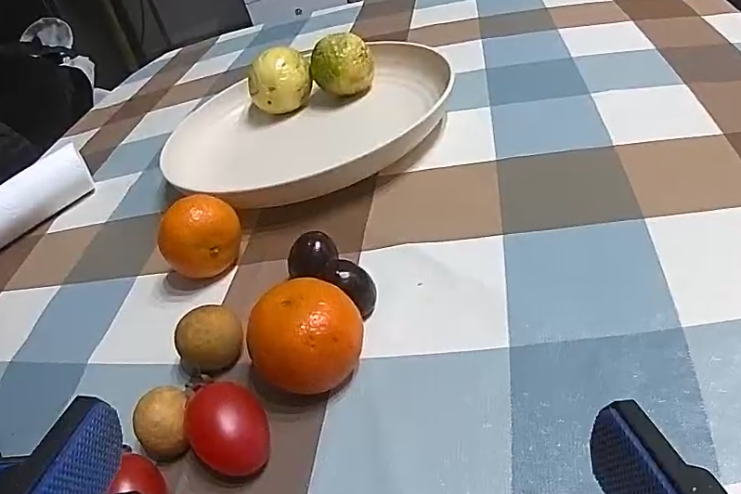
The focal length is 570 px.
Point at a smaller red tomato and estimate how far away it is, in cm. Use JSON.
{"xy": [224, 413], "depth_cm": 18.0}
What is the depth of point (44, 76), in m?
0.821
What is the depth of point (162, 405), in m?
0.193
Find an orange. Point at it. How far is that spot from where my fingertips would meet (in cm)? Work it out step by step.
Where the fingertips would meet: pixel (360, 407), depth ≈ 12.9 cm
Orange: pixel (306, 330), depth ≈ 18.9 cm
Forward = object depth - fingertip depth = 18.9 - 12.9 = 6.0 cm
Right of the fingertips ≈ -1.7 cm
Down from the fingertips ≈ -1.0 cm
Straight-line distance = √(forward² + right² + down²) = √(6.0² + (-1.7)² + (-1.0)²) = 6.3 cm
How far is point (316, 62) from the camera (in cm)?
38.6
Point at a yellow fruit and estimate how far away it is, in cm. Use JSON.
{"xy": [162, 405], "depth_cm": 19.3}
